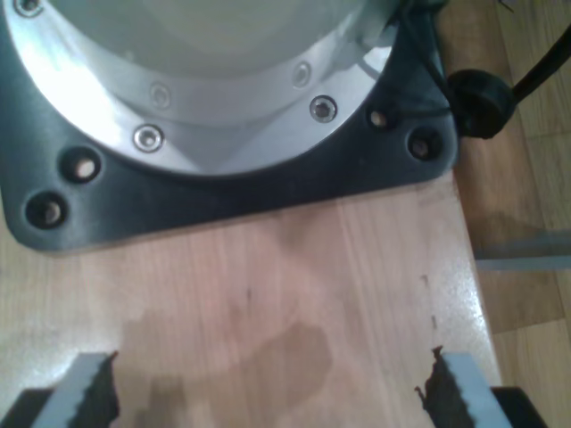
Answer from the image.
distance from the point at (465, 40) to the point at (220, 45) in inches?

41.2 inches

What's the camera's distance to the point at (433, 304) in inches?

7.3 inches

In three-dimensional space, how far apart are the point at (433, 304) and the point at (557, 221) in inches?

36.9 inches

